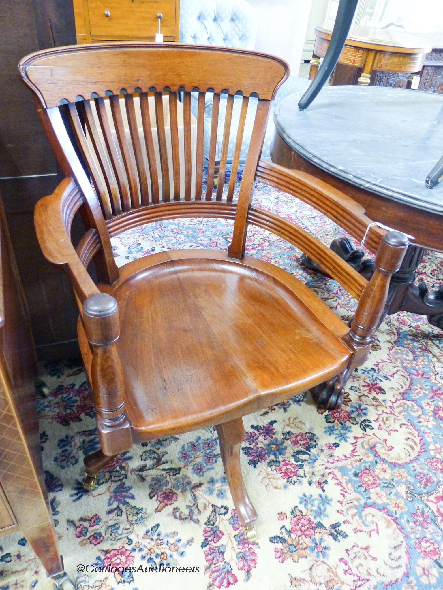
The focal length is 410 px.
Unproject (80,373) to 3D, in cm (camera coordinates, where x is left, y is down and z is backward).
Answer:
(44, 25, -129)

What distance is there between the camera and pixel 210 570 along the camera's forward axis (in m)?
0.90

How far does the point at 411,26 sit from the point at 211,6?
127 inches

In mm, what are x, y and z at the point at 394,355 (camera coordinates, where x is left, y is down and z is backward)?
(-628, 220, -1492)

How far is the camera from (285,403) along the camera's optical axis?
1281mm

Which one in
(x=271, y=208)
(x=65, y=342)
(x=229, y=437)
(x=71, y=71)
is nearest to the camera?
(x=71, y=71)

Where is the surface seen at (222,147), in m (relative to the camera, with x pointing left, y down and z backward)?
(0.00, -0.34, -0.95)

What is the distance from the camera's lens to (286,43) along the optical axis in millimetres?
3277

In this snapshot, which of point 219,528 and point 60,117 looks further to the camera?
point 219,528

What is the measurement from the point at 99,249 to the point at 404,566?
98cm

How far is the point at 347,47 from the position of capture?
7.69 feet

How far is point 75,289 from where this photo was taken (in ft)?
1.99

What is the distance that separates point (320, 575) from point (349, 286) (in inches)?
25.2

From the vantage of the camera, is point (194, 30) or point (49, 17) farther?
point (194, 30)

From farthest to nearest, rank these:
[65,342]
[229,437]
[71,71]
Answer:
[65,342], [229,437], [71,71]

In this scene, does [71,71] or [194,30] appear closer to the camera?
[71,71]

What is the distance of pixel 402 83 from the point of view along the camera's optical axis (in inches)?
112

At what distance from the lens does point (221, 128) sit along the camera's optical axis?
212 centimetres

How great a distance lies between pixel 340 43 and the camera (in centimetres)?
107

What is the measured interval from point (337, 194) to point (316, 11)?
5.42 metres

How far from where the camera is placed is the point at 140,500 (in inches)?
39.7

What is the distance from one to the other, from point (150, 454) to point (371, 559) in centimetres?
58

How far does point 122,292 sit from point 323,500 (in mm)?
721
